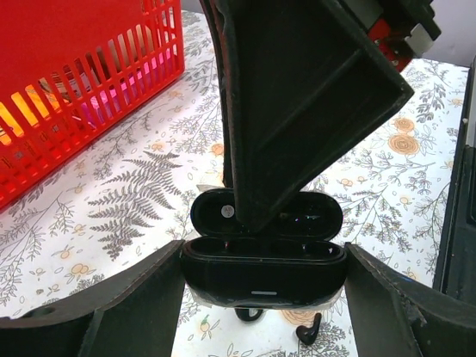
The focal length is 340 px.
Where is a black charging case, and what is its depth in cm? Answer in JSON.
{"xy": [286, 266], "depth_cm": 12.5}
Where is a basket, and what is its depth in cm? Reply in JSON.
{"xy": [84, 60], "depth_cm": 37.3}
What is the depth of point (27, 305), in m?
0.311
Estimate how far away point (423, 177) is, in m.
0.404
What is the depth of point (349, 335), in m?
0.292
